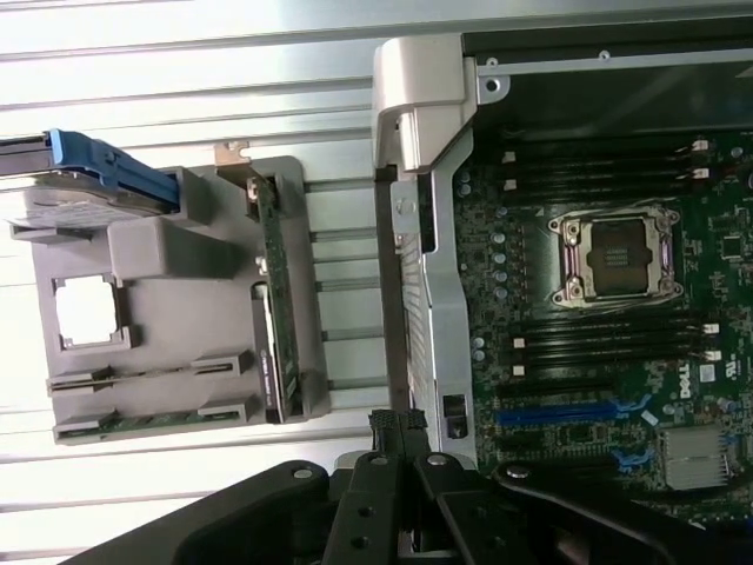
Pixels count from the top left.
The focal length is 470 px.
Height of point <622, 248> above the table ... 2 cm
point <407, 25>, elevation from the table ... 0 cm
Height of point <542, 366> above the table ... 2 cm
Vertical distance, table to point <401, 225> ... 15 cm
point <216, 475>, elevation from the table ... 0 cm
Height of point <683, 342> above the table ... 2 cm
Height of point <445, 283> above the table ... 16 cm
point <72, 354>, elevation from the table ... 2 cm
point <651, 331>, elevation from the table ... 2 cm
